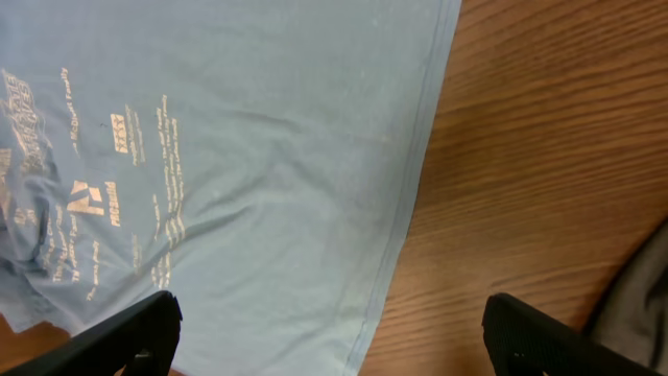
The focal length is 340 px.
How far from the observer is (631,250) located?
0.28m

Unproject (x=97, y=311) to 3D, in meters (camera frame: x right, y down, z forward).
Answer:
(-0.317, 0.170, 0.455)

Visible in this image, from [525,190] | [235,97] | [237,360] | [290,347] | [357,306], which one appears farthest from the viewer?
[237,360]

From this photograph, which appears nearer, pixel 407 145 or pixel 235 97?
pixel 407 145

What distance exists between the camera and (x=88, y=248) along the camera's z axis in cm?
42.6

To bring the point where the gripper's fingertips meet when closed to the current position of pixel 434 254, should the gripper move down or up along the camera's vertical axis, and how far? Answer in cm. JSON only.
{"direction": "down", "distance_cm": 2.9}

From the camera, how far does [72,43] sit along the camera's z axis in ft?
1.14

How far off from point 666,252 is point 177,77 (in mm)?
446

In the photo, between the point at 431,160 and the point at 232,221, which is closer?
the point at 431,160

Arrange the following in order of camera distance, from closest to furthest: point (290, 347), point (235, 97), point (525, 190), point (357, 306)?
point (525, 190), point (235, 97), point (357, 306), point (290, 347)

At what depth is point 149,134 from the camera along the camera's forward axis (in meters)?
0.36

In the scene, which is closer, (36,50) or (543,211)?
(543,211)

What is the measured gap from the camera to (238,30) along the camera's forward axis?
0.996ft

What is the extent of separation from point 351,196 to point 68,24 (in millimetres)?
339

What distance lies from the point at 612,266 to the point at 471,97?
0.614 feet

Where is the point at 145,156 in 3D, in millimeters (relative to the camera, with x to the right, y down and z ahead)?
(-201, -33, 366)

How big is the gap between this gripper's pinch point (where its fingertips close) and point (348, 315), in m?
0.28

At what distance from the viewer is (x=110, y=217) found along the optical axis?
402 millimetres

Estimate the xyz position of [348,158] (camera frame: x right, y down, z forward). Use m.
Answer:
(0.016, -0.026, 0.312)

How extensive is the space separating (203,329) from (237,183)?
0.20 meters

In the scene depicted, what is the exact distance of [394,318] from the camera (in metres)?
0.35

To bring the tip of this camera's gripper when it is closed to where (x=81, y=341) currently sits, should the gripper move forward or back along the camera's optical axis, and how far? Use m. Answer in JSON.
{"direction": "back", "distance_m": 0.030}

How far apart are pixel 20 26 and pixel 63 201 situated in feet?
0.64

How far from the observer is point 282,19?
0.29m

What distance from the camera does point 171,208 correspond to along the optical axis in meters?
0.38

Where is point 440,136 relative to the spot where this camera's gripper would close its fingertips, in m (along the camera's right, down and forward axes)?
(0.094, -0.078, 0.193)

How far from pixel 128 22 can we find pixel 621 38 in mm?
417
